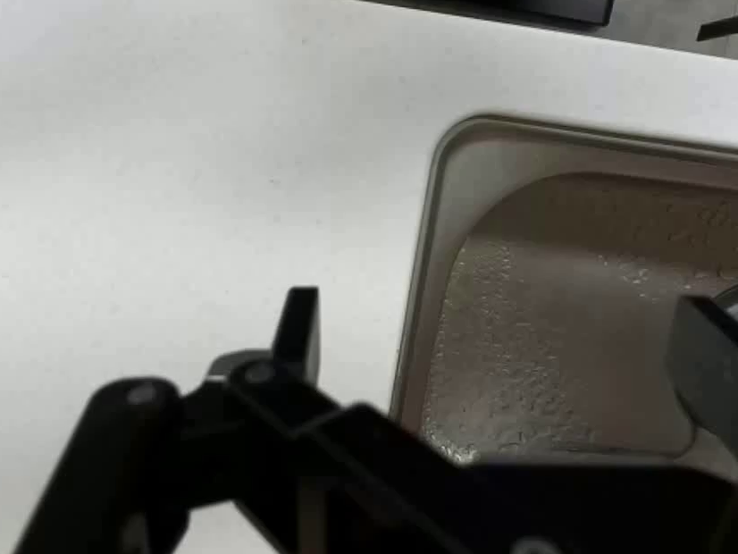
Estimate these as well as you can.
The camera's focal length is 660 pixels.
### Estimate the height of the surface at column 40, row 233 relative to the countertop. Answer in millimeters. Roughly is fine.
0

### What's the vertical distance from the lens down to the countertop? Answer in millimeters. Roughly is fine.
442

